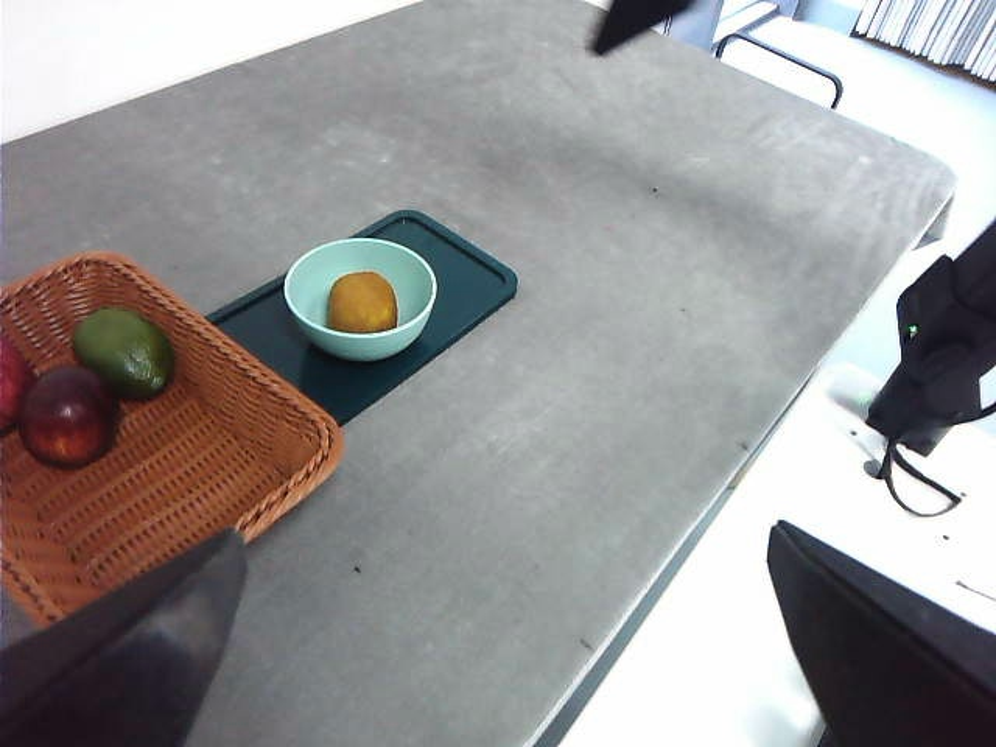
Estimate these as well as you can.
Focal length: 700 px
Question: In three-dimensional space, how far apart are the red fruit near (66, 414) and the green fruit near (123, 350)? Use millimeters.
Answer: roughly 62 mm

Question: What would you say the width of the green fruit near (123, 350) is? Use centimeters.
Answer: roughly 5.0 cm

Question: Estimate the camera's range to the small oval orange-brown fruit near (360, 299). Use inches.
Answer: roughly 22.6 in

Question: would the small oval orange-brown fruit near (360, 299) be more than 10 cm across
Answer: no

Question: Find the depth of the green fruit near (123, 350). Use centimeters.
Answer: roughly 50.1 cm

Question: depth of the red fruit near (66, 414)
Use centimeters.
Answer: roughly 45.9 cm

